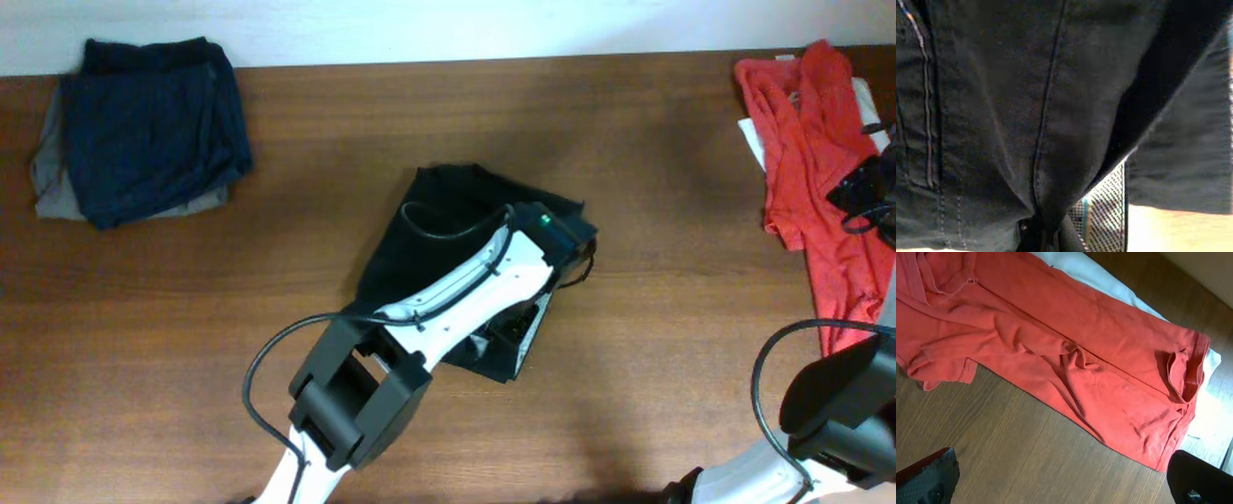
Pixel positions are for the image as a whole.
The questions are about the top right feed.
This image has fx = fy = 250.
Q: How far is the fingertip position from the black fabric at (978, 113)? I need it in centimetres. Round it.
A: Around 8cm
